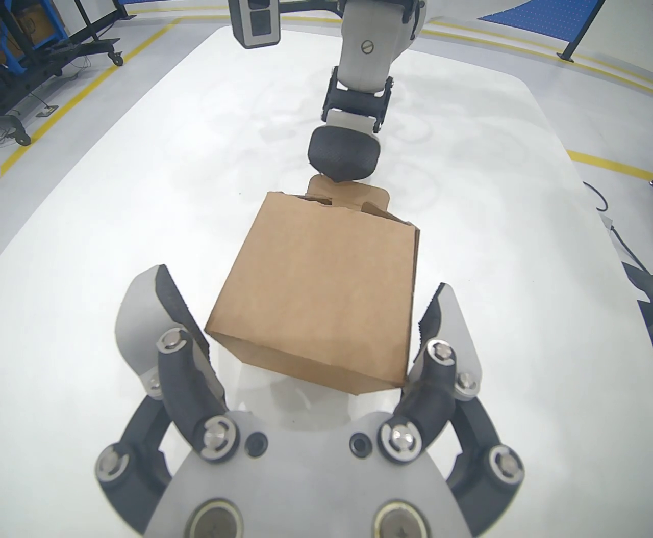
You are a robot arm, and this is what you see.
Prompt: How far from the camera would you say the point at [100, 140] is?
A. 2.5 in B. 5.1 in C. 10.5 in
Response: C

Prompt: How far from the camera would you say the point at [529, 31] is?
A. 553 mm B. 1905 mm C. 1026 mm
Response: B

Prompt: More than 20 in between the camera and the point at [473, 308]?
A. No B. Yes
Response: A

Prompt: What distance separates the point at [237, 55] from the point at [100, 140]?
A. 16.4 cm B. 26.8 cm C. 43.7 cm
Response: B

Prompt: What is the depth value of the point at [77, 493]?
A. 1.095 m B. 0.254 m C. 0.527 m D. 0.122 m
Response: D

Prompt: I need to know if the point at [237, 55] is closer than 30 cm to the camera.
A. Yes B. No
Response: B

